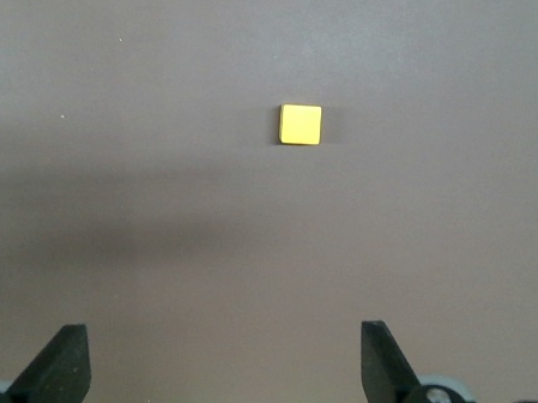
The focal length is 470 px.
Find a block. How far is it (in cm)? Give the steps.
Position in the image: (298, 122)
Edges: (280, 124), (320, 124)
Span in the image = 320 − 280 = 40 px
Physical span ≈ 5.3 cm
Depth = focal length × physical span / span in the image = 470 × 5.3 / 40 = 62.3 cm
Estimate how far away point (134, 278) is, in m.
0.691
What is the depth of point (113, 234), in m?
0.681
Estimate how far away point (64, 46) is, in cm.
64.4
